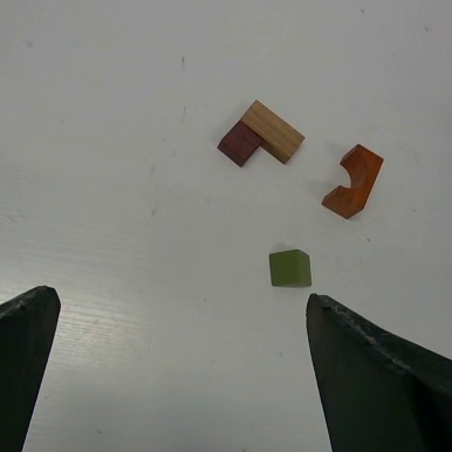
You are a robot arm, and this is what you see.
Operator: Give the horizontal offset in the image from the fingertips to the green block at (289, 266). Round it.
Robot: Right 8 centimeters
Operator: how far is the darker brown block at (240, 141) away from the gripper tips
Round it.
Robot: About 30 centimeters
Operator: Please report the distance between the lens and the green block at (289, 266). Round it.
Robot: About 40 centimeters
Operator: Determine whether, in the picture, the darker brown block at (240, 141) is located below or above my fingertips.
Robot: Above
